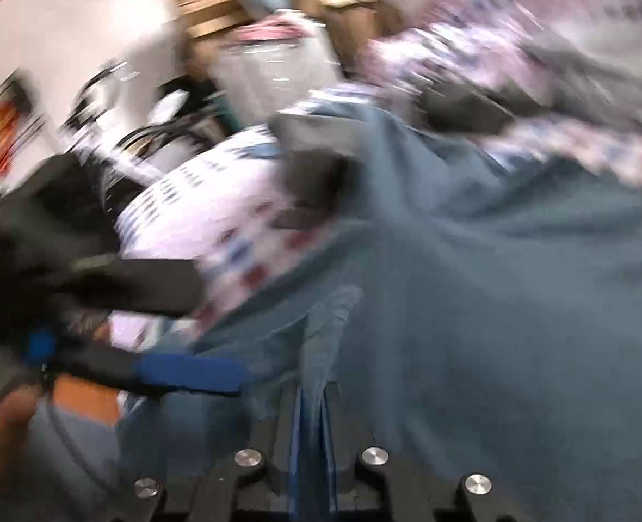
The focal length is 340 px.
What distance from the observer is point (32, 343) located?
121mm

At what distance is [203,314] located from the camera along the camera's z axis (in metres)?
0.25

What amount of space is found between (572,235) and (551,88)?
0.34 meters

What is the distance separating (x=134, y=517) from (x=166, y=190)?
67.2 centimetres

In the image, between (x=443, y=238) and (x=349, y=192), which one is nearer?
(x=443, y=238)

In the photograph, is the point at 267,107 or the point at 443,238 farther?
the point at 267,107

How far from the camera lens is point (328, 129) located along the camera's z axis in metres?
0.27

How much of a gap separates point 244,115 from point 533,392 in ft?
4.87

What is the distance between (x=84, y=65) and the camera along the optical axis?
1.30 metres

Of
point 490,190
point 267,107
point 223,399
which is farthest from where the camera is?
point 267,107

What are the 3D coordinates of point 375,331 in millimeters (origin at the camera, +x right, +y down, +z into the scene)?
(30, 38, 176)

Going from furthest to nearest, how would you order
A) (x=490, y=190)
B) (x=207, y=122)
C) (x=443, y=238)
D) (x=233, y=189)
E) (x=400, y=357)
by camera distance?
1. (x=207, y=122)
2. (x=233, y=189)
3. (x=490, y=190)
4. (x=443, y=238)
5. (x=400, y=357)

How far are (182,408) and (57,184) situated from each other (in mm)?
162

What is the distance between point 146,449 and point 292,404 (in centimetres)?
16.9

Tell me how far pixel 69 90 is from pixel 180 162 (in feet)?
3.10

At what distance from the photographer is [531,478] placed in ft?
0.29

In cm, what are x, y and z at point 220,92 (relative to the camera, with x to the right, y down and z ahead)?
(-46.3, -81.9, 140.9)

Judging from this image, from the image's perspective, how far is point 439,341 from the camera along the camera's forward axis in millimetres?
156

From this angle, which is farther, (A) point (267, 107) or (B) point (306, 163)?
(A) point (267, 107)

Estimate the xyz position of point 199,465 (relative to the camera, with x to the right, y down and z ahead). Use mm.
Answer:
(-72, 118, 161)

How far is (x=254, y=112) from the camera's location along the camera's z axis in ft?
4.16

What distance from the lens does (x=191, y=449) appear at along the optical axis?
0.562ft

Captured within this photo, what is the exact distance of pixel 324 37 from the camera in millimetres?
1208
